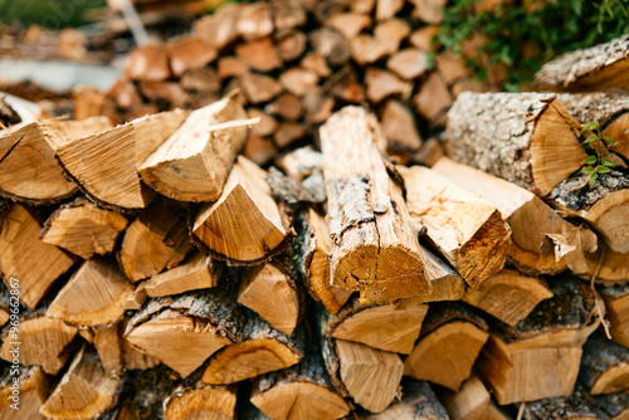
* **real distance the small plant sprout at (596,160) to the split log at (369,213):** 15.6 inches
* **the small plant sprout at (596,160) real width:** 2.2 inches
* **the small plant sprout at (596,160) len:** 4.1 inches
* **the split log at (369,213) depth estimate:** 21.1 inches
